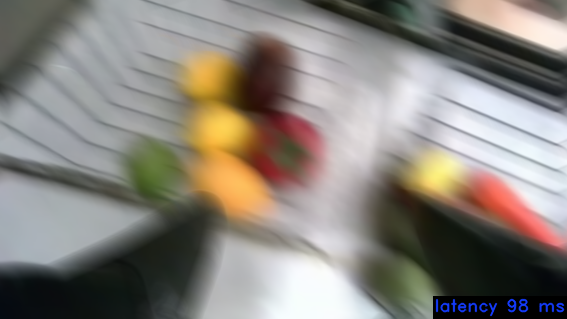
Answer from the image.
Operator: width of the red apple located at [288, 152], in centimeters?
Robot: approx. 6.3 cm
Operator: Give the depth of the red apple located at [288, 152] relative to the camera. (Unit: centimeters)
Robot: approx. 26.1 cm
